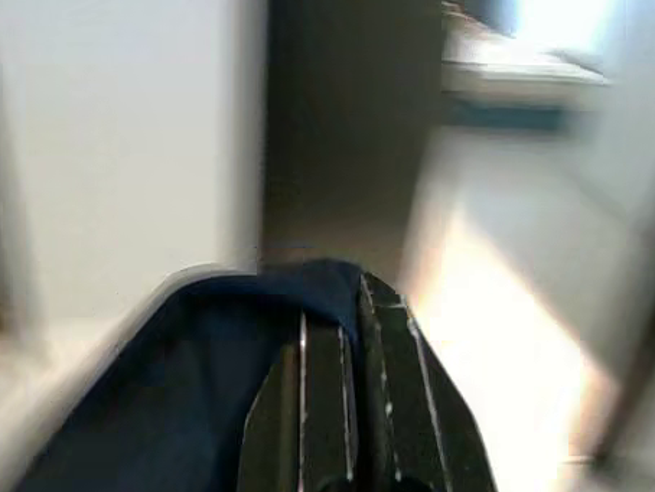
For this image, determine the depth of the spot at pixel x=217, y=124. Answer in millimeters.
835 mm
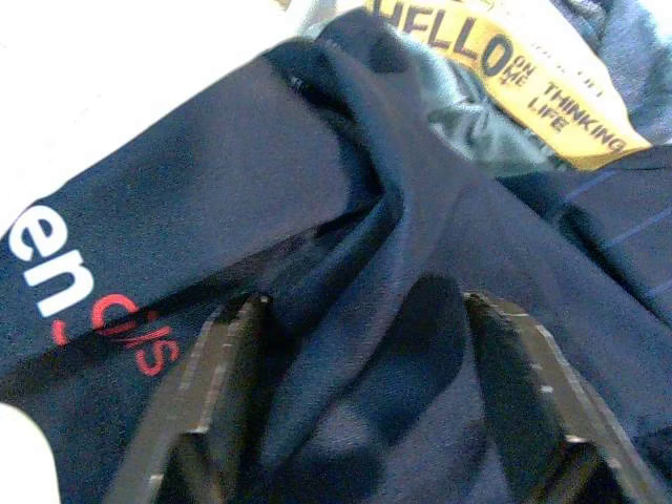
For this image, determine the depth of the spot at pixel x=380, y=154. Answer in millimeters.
95 mm
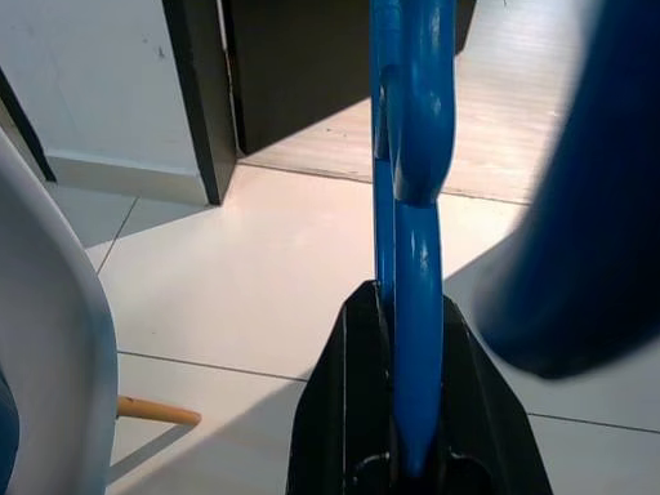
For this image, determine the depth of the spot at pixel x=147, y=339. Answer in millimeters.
925 mm
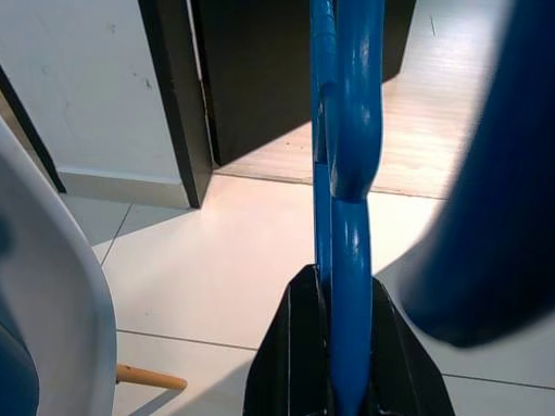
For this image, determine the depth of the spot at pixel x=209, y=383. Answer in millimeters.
850 mm
